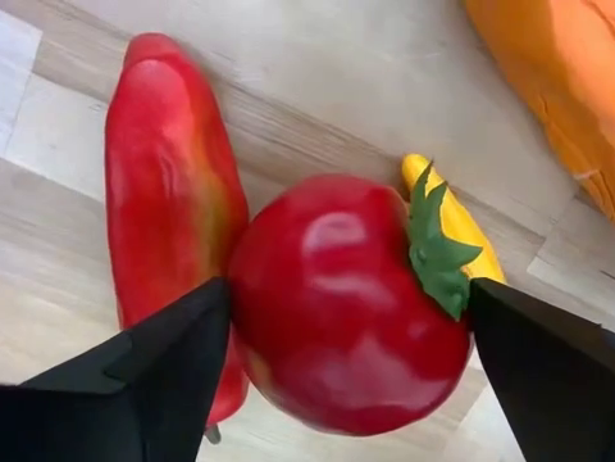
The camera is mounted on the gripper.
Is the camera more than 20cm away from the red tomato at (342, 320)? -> no
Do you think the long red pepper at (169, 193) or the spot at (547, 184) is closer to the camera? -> the long red pepper at (169, 193)
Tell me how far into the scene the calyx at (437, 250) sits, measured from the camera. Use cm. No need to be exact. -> 9cm
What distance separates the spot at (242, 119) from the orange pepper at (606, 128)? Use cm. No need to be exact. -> 11cm
